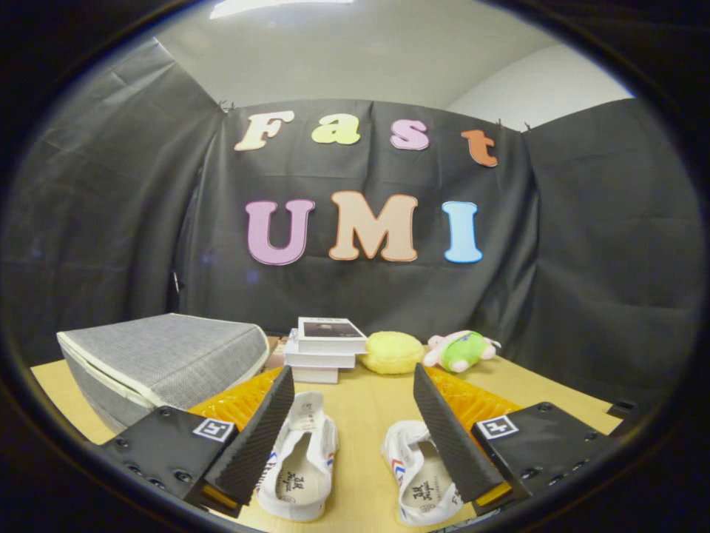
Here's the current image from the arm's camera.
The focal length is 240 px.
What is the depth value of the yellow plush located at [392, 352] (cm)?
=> Depth: 56.0 cm.
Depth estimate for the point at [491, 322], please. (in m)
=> The camera is 0.965 m from the point at [491, 322].
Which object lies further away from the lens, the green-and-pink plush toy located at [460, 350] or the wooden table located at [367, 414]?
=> The green-and-pink plush toy is further.
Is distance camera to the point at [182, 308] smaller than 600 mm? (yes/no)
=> no
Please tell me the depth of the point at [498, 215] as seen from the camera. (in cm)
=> 100.5 cm, roughly.
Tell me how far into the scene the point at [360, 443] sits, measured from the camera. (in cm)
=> 28.3 cm.
